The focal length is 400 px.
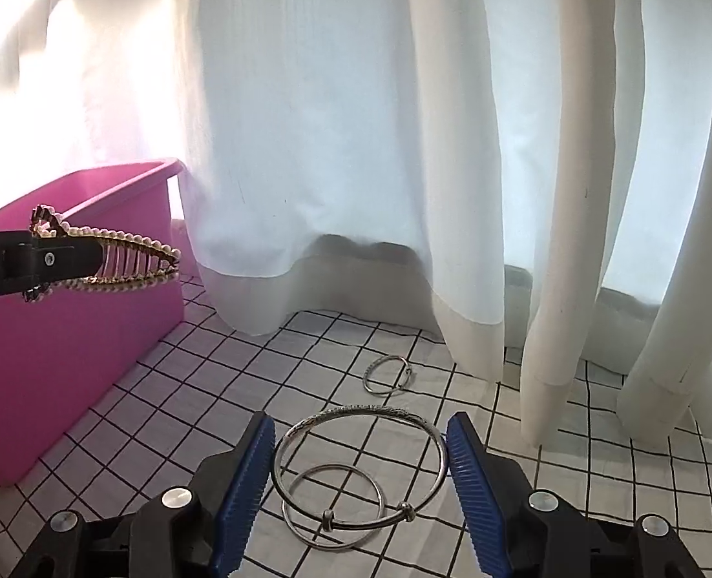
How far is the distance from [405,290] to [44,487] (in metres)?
0.41

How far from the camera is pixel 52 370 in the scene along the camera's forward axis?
0.879 ft

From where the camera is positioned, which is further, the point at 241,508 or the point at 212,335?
the point at 212,335

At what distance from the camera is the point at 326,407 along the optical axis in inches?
13.12

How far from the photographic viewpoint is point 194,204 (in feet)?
1.26

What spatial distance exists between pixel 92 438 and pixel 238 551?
1.059 ft

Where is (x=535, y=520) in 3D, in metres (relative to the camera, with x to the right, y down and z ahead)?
(0.034, 0.042, 0.059)

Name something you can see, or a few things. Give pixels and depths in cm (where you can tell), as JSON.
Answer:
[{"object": "large silver bangle", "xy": [360, 458]}, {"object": "smaller silver ring", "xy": [334, 504]}, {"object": "checked cloth", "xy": [616, 504], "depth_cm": 22.9}]

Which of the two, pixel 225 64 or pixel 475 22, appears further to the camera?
pixel 225 64

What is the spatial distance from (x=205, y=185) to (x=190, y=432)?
0.23m

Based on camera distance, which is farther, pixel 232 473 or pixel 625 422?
pixel 625 422

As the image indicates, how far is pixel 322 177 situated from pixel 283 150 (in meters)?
0.06

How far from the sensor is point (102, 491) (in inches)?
9.56

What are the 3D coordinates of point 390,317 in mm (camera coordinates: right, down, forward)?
(38, 31, 436)

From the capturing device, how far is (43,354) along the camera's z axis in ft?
0.84

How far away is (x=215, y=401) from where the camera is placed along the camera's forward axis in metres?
0.34

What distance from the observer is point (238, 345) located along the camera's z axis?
0.41m

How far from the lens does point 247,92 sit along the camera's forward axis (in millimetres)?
315
